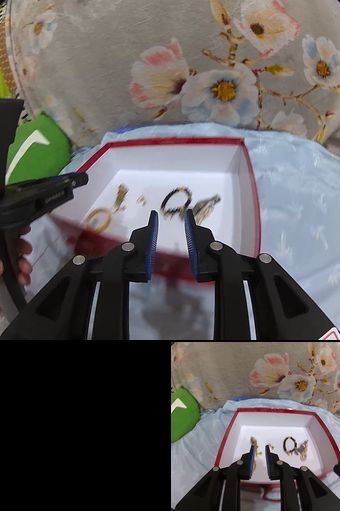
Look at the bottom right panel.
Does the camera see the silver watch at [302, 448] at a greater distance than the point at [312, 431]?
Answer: No.
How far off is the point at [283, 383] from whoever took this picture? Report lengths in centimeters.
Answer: 32.7 cm from the camera.
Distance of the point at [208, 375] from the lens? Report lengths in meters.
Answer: 0.275 m from the camera.
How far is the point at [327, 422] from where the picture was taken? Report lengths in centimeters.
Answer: 31.3 cm or so.
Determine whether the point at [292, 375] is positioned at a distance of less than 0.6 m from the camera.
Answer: Yes.
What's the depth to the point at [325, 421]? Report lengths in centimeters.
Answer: Its depth is about 31.6 cm.
